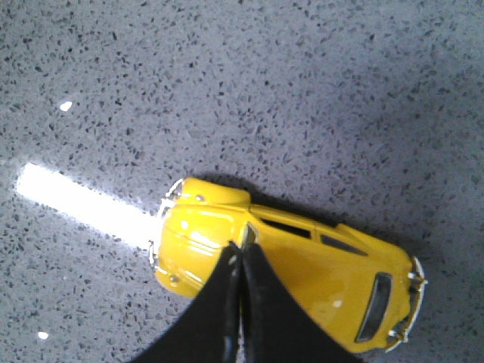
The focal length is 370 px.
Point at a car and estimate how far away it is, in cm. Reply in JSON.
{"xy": [357, 283], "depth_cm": 13.5}
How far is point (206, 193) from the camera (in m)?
0.146
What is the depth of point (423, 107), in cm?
16.7
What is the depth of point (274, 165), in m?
0.170
